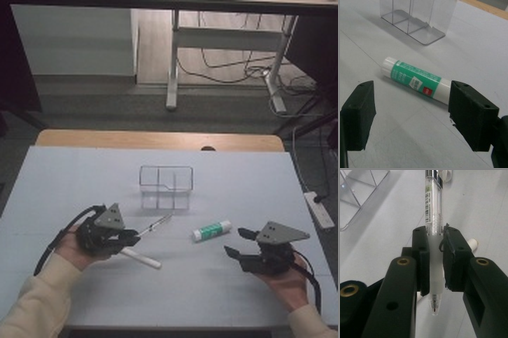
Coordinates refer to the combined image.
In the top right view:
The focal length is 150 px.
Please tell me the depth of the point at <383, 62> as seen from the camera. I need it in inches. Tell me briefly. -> Close to 7.1in.
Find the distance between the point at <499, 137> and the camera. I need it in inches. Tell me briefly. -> Maybe 2.9in.
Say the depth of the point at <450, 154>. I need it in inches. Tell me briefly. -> Roughly 5.8in from the viewpoint.
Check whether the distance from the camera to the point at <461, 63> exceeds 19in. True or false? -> False.
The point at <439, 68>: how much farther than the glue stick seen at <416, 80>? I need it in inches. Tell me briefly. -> 2.0in, approximately.
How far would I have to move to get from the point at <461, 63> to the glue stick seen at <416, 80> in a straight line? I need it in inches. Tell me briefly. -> Looks like 3.7in.
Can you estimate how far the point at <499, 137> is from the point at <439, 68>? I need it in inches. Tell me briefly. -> It comes to 6.2in.
